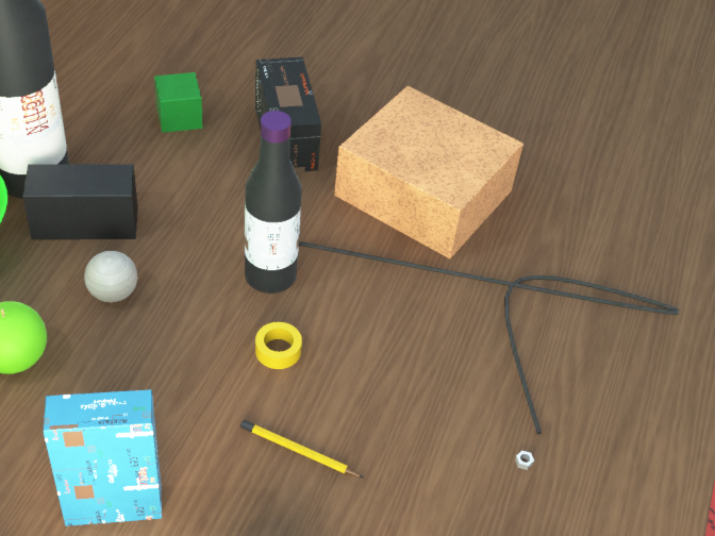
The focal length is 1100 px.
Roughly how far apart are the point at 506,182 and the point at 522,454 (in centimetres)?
37.8

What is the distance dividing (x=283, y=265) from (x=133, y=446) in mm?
329

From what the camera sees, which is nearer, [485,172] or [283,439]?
[283,439]

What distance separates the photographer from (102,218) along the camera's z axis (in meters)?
1.254

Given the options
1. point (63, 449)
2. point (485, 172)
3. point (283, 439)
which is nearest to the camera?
point (63, 449)

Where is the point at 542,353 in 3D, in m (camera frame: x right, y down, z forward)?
(0.206, 0.096, 1.220)

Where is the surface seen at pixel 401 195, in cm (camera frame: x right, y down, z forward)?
(5.2, -8.6, 128.6)

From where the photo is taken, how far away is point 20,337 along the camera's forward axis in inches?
43.43

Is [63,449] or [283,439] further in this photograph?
[283,439]

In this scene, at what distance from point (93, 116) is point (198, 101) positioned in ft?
0.477

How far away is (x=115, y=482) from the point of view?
989 millimetres

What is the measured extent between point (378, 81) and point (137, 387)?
0.594m

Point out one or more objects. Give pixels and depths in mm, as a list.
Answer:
- pencil [298,448]: 1102 mm
- bottle [272,210]: 1147 mm
- box [427,170]: 1284 mm

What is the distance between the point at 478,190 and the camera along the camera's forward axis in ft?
4.161

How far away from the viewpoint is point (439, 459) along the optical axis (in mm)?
1117

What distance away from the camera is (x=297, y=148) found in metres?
1.352

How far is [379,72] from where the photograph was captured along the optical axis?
1.532 metres

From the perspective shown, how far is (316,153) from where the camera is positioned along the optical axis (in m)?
1.365
